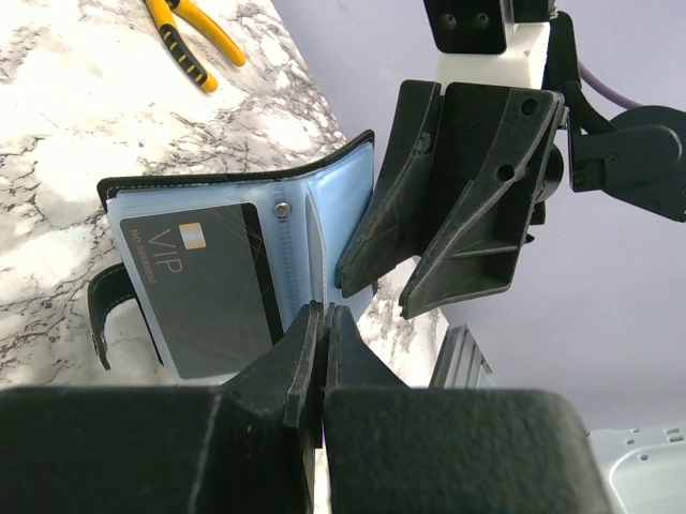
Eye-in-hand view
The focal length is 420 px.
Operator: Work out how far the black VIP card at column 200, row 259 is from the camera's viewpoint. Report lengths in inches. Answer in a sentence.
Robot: From the viewpoint of this photo, the black VIP card at column 200, row 259 is 6.9 inches away.
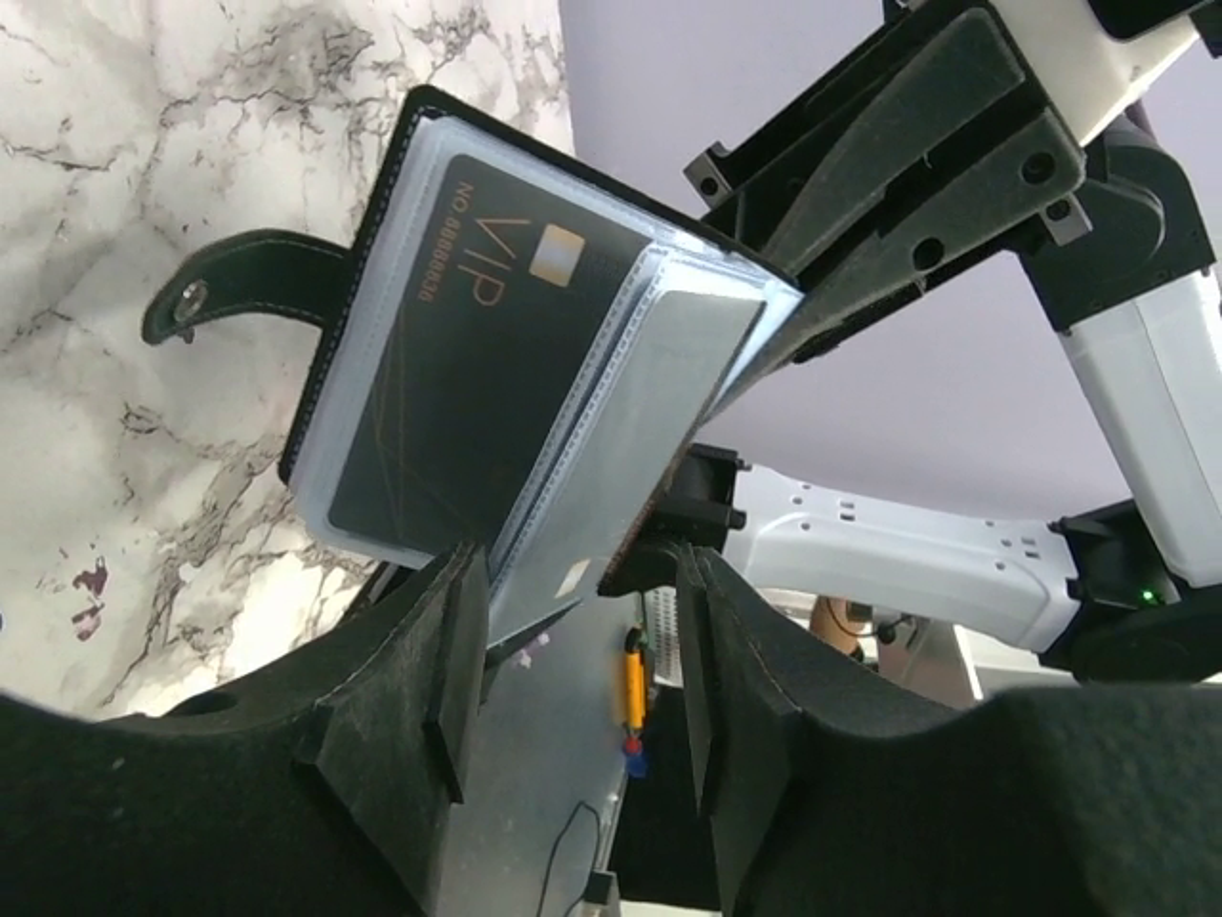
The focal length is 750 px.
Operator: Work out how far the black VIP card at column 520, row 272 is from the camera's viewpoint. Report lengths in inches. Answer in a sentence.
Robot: From the viewpoint of this photo, the black VIP card at column 520, row 272 is 6.1 inches away.
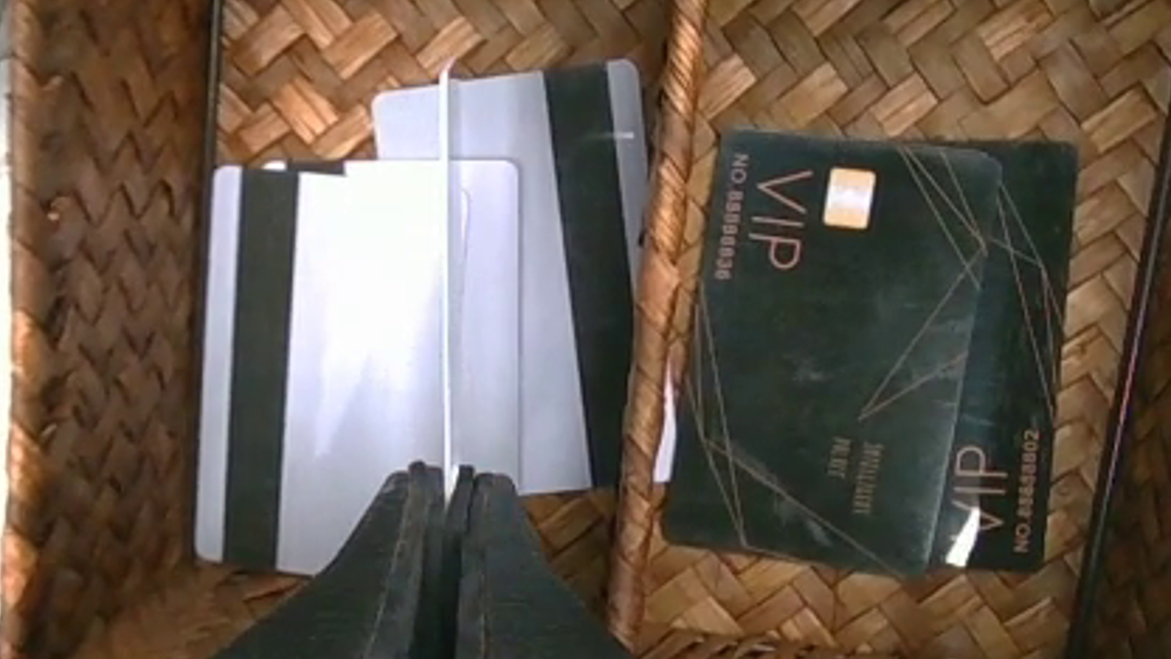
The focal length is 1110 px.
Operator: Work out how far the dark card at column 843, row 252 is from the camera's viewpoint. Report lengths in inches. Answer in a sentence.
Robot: From the viewpoint of this photo, the dark card at column 843, row 252 is 8.6 inches away.
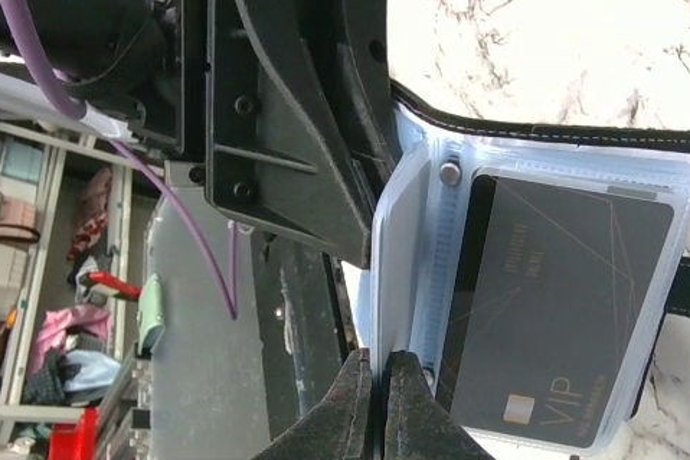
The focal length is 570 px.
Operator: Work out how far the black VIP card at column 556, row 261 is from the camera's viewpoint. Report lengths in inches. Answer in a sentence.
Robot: From the viewpoint of this photo, the black VIP card at column 556, row 261 is 6.3 inches away.
